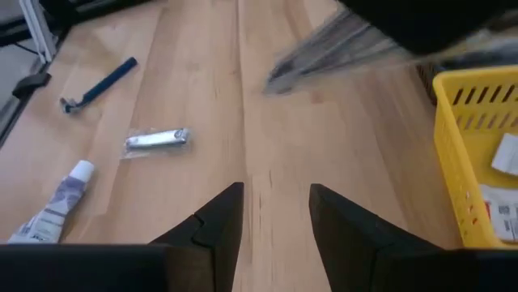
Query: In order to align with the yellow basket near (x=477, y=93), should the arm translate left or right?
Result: Right.
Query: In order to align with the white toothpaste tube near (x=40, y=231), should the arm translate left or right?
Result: Left.
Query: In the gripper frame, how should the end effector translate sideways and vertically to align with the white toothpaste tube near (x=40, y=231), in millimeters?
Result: Left 203 millimeters and down 95 millimeters.
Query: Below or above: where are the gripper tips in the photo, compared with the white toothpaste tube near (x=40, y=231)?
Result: Above.
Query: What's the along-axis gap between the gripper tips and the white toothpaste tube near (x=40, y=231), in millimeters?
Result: 93 millimeters.
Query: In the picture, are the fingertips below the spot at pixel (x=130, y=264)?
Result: No.
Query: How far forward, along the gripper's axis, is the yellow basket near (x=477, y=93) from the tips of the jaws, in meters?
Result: 0.079 meters.
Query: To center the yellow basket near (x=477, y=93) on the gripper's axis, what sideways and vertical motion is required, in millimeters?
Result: Right 136 millimeters and up 28 millimeters.
